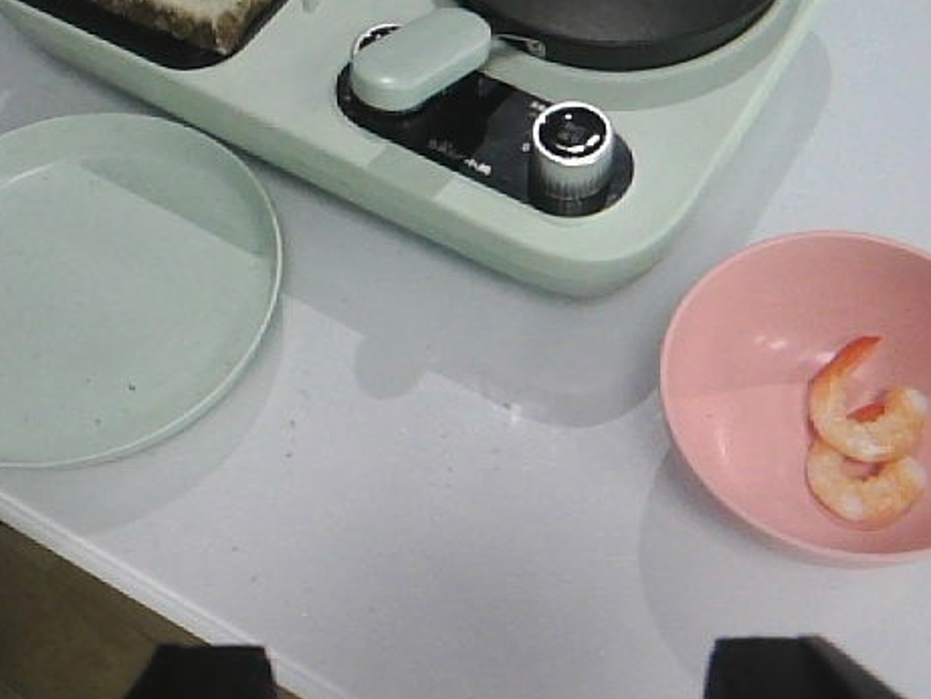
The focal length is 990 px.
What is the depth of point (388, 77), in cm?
36.9
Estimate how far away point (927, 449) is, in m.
0.388
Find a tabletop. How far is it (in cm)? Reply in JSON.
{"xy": [495, 574], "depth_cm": 39.6}
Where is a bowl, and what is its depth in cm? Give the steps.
Location: (740, 368)
Edges: (795, 545), (907, 248)
Span in the image = √((907 - 795)² + (545 - 248)²) = 317 px
Real span ≈ 12.1 cm
Distance from the camera = focal length · real span / span in the image = 990 · 12.1 / 317 = 37.8 cm
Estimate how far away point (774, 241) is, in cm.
38.4
